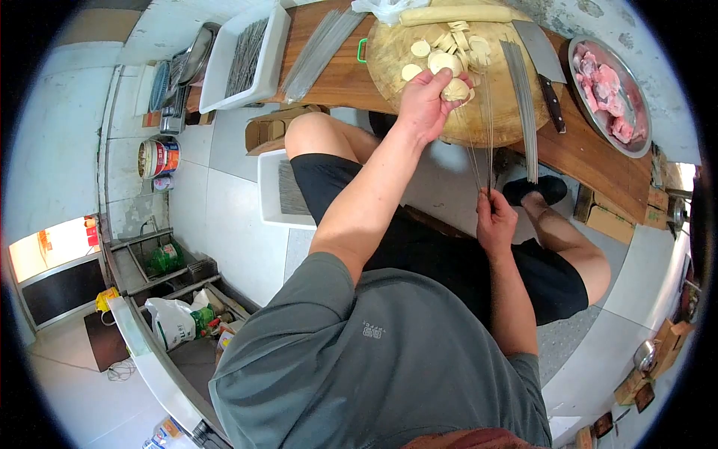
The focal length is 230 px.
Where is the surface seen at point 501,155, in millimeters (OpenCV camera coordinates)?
(503, -261, 670)

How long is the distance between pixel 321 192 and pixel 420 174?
469 mm

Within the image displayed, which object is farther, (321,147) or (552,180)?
(552,180)

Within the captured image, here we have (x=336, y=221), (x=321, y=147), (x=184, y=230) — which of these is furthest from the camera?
(x=184, y=230)

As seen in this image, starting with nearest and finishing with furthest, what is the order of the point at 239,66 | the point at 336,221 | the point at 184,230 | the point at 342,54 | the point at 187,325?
the point at 336,221
the point at 342,54
the point at 239,66
the point at 187,325
the point at 184,230

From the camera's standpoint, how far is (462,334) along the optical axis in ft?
0.862

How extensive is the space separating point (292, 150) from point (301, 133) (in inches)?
1.50

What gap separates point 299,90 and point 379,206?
18.94 inches

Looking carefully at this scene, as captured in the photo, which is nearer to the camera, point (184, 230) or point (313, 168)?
point (313, 168)

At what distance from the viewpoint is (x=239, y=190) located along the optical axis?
1155 mm

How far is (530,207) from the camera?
1.792 ft

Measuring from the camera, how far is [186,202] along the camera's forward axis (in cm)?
143.1

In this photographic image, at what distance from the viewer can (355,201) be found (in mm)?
317

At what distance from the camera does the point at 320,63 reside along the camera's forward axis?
0.523 metres

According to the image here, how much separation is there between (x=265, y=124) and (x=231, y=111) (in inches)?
16.54

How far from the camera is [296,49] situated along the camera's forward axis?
0.539m

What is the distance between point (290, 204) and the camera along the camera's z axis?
1.071 metres

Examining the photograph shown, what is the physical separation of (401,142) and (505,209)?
0.197 m

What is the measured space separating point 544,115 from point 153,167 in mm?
2038

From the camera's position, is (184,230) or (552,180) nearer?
(552,180)

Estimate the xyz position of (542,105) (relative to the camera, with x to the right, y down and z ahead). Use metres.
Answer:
(0.377, -0.255, 0.305)

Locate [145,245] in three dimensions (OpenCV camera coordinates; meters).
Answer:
(-1.944, 0.141, 1.412)

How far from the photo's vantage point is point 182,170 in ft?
4.487
